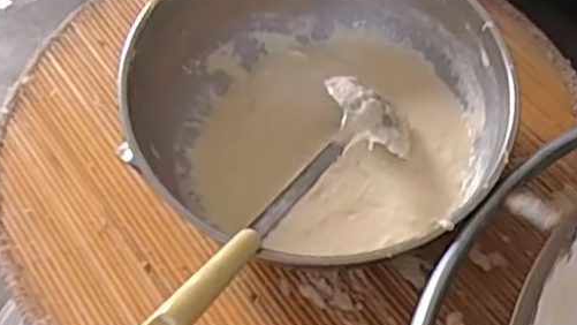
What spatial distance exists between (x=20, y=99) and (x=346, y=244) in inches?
16.23

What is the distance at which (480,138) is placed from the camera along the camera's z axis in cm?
71.9

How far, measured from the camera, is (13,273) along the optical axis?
730 mm

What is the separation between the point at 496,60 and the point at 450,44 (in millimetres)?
76

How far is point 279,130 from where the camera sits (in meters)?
0.743

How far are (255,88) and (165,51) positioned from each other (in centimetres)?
11.1

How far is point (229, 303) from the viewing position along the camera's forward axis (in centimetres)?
68.6

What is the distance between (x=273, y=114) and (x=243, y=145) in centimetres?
4.4

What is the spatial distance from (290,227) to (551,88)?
339 millimetres

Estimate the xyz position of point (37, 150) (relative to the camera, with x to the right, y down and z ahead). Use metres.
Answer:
(-0.263, -0.012, 0.799)

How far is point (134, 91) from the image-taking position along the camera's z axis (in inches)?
26.74

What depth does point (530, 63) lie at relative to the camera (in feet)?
2.657

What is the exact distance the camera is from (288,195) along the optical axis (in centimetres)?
62.0

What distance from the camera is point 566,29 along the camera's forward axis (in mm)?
1435

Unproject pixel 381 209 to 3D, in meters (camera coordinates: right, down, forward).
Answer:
(0.090, 0.045, 0.701)

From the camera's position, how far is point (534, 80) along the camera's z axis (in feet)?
2.616

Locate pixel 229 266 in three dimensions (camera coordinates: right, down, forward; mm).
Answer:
(-43, 78, 556)

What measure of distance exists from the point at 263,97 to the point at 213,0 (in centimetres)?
10.9
